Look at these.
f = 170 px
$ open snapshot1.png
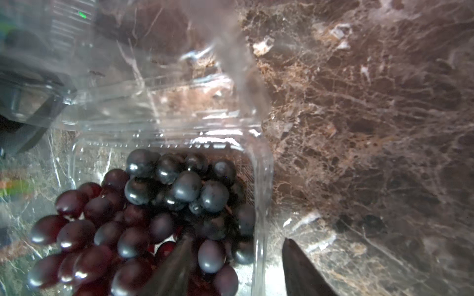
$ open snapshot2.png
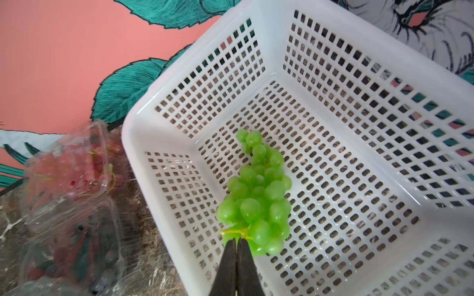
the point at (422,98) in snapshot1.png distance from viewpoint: 0.098 m.
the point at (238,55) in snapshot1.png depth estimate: 0.144 m.
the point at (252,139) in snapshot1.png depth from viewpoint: 0.139 m.
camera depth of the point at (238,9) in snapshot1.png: 0.144 m.
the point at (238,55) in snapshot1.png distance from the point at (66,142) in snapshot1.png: 0.296 m.
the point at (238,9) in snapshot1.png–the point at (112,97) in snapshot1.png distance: 0.181 m.
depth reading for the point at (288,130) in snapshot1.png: 0.127 m.
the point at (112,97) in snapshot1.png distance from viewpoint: 0.213 m.
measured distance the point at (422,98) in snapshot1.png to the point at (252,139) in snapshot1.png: 0.106 m.
